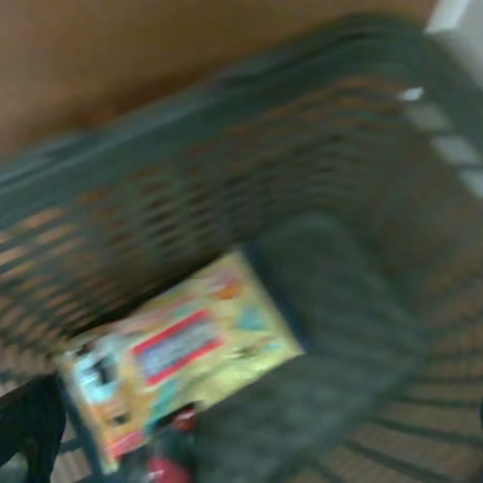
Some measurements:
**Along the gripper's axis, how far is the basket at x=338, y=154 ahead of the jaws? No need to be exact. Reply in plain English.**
Approximately 344 millimetres.

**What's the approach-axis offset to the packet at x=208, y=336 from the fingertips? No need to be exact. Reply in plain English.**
287 millimetres ahead.

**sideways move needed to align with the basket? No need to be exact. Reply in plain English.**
My estimate is 59 millimetres right.

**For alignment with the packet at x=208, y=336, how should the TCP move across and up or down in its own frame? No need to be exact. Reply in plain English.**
You'd move 70 millimetres left and 210 millimetres down.

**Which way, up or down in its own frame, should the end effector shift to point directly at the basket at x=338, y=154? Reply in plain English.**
It's down.

